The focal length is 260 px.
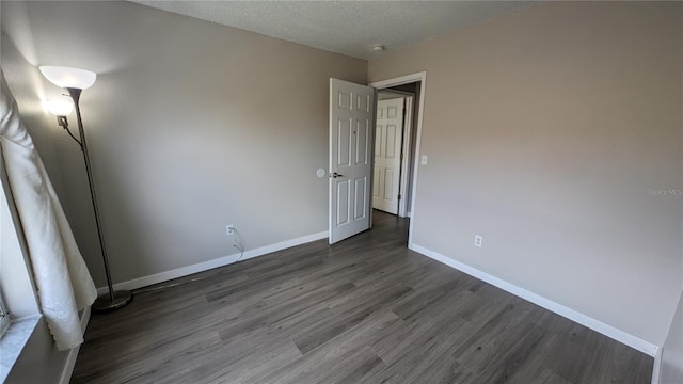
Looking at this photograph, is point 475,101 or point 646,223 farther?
point 475,101

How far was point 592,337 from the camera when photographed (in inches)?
74.9

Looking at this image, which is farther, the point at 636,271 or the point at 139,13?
the point at 139,13

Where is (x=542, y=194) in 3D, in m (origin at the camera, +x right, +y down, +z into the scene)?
(1.64, 0.02, 2.16)

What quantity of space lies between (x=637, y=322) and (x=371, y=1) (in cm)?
296

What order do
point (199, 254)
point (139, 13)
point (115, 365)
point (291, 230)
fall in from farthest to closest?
point (291, 230), point (199, 254), point (139, 13), point (115, 365)

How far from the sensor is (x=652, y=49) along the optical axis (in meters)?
1.62

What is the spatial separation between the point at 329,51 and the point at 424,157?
171cm

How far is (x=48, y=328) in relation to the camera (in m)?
1.33

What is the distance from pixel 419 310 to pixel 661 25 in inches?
94.8

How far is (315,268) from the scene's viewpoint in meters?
2.81

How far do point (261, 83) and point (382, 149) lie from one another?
8.29 ft

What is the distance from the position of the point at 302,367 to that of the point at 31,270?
57.6 inches

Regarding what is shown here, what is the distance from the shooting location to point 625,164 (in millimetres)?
1755

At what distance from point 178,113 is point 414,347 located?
268 cm

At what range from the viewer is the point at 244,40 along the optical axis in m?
2.61

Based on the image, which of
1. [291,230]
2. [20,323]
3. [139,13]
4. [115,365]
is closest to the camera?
[20,323]

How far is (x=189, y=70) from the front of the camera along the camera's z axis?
7.76ft

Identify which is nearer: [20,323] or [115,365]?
[20,323]

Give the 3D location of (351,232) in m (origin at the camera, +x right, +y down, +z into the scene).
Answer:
(0.14, 0.55, 3.66)

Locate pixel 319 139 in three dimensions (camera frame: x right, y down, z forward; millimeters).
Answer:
(-275, -664, 3324)

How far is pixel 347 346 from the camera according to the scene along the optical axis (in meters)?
1.78

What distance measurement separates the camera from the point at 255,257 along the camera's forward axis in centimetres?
303
